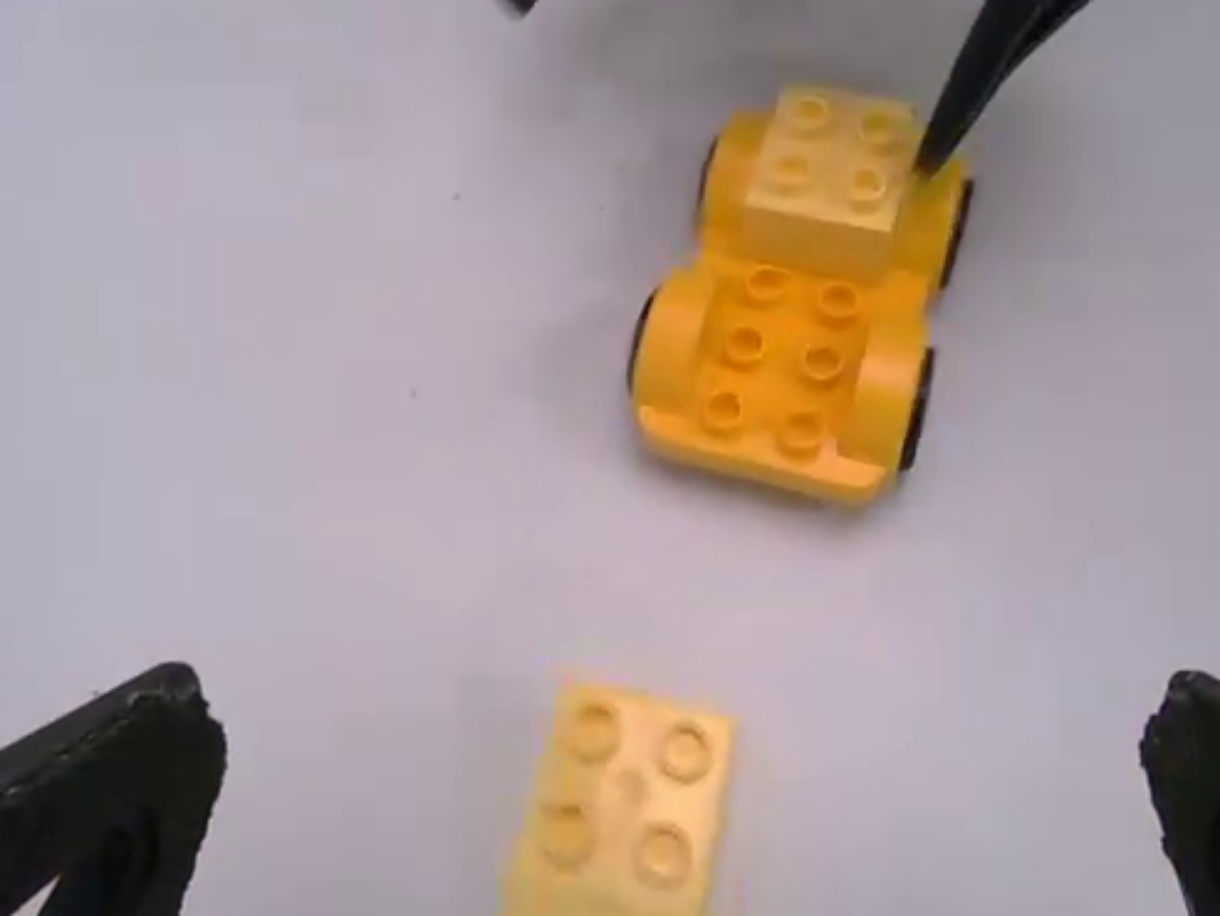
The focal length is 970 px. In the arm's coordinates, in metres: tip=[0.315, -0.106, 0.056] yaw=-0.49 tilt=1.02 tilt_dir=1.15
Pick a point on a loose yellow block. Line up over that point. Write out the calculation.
Loose yellow block: pixel (617, 818)
Going straight down, the gripper lands at: (745, 834)
Error right in the picture ≈ -0.020 m
Error up in the picture ≈ 0.001 m
Picture right, in the arm's axes = (cos(yaw), sin(yaw)) = (cos(-0.49), sin(-0.49)) = (0.882, -0.471)
Picture up, in the arm's axes = (-sin(yaw), cos(yaw)) = (0.471, 0.882)
Move = error right × picture right + error up × picture up = -0.020 × (0.882, -0.471) + 0.001 × (0.471, 0.882) = (-0.017, 0.010) m
Goal = tip + move = (0.315, -0.106) + (-0.017, 0.010) = (0.298, -0.096) m
Length of the move = √((-0.017)² + 0.010²) = 0.01972 m
Already lined up (within 0.02 m)? 0.01972 < 0.02, so yes
